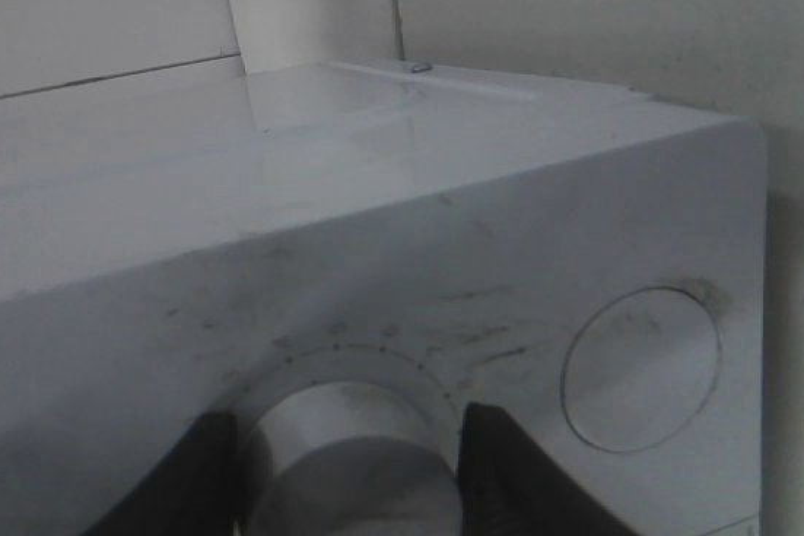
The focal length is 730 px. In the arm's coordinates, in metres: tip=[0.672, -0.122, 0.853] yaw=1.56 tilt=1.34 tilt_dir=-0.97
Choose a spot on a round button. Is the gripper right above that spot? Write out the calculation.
Round button: at (642, 367)
Spot straight below the gripper: (345, 463)
Error right in the image ≈ -0.008 m (measured in the arm's xy plane; from this camera angle, the point appears right of the landing spot)
Error up in the image ≈ -0.013 m (measured in the arm's xy plane; from this camera angle, the point appears above the landing spot)
Image right, in the arm's axes = (cos(yaw), sin(yaw)) = (cos(1.56), sin(1.56)) = (0.011, 1.000)
Image up, in the arm's axes = (-sin(yaw), cos(yaw)) = (-1.000, 0.011)
Move = error right × image right + error up × image up = -0.008 × (0.011, 1.000) + (-0.013) × (-1.000, 0.011) = (0.013, -0.008) m
New position = tip + move = (0.672, -0.122) + (0.013, -0.008) = (0.685, -0.130) m
Length of the move = √(0.013² + (-0.008)²) = 0.015 m
Lined up (within 0.02 m)? 0.015 < 0.02, so yes
